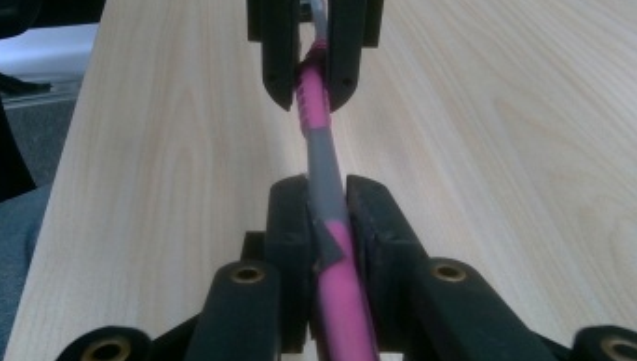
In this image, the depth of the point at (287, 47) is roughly 0.111 meters.
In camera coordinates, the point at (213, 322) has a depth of 0.056 meters.
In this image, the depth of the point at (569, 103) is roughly 0.239 meters.
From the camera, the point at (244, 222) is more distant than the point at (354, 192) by 0.089 meters.
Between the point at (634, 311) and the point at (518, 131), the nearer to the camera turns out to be the point at (634, 311).
